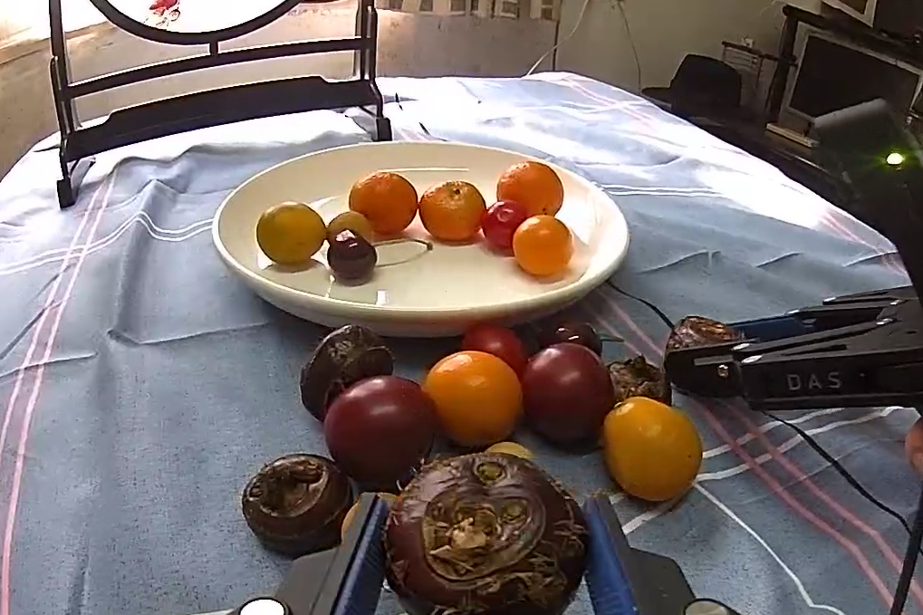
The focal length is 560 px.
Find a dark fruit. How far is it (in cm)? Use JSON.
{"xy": [486, 539], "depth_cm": 10.2}
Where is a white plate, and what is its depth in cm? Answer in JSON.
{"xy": [441, 290], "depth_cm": 30.5}
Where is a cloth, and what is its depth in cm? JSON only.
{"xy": [38, 454], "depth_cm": 19.0}
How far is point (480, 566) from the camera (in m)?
0.100
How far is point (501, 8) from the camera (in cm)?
104.2
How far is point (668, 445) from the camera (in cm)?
19.3
